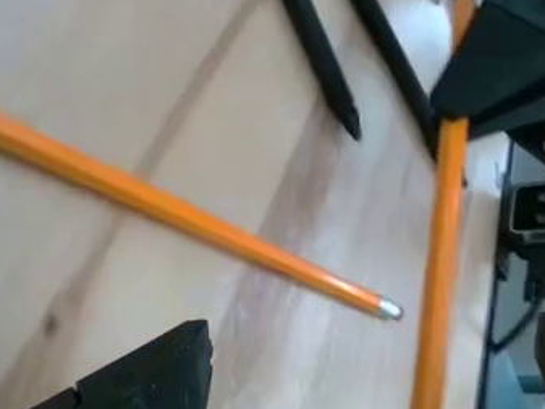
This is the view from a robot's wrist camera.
What's the extra depth of the surface at (380, 136) beyond the surface at (460, 71)? I need it in centimetres. Format: JSON
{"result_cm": 9.8}
Estimate how far from the lens the surface at (468, 275) is. I need it in centimetres. Format: JSON
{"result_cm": 29.8}
How far is the surface at (63, 33) from me, looking through this camera? I need it in centimetres. Format: JSON
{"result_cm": 14.2}
Judging by depth only, is the surface at (76, 204) nearer to the viewer than the surface at (199, 54)? Format: JSON
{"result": true}
